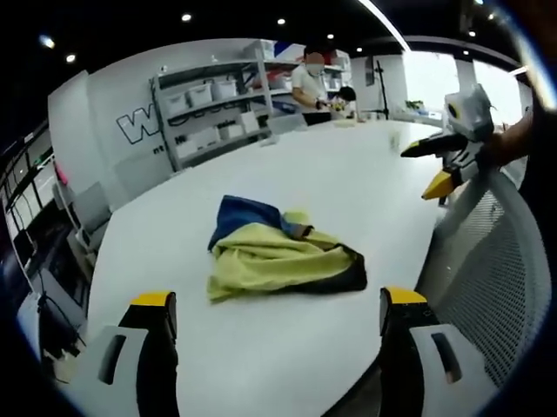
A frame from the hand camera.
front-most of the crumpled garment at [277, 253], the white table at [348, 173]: The crumpled garment
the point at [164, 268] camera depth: 0.32 metres
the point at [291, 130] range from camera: 1.52 metres
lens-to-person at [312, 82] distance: 1.56 metres
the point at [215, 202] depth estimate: 0.54 metres
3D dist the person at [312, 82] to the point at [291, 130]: 0.65 metres
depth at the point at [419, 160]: 0.55 metres
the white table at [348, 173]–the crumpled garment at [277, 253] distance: 0.39 metres
